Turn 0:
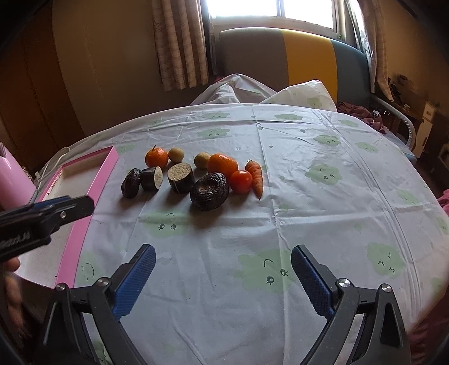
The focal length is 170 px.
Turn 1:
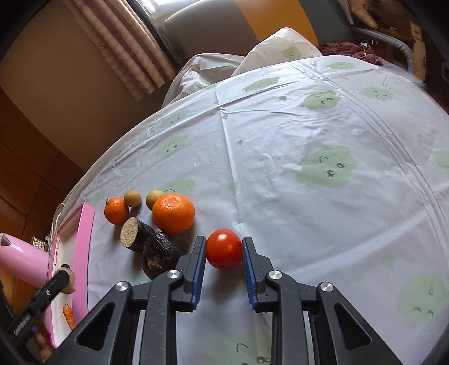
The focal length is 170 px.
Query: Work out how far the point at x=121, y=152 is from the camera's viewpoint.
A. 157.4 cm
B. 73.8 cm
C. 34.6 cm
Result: C
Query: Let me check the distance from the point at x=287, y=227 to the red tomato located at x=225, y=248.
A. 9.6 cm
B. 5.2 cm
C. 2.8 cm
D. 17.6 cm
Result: B
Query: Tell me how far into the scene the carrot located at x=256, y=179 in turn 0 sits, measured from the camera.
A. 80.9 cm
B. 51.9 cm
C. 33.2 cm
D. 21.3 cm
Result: D
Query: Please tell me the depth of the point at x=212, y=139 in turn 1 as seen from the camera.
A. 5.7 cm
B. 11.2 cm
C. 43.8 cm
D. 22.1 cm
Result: D
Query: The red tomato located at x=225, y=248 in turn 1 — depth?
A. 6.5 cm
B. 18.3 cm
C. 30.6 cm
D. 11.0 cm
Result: D
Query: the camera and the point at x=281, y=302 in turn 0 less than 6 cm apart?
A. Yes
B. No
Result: B
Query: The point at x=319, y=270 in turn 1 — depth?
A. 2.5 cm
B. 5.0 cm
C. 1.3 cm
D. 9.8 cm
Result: D
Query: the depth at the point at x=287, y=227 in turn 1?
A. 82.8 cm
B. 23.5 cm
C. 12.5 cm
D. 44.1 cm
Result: C
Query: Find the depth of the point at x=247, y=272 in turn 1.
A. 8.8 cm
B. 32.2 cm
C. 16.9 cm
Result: A
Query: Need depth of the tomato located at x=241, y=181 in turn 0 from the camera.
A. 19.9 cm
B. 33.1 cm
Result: A
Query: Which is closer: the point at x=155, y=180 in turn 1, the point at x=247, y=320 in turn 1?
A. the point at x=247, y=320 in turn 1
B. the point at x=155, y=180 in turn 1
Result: A
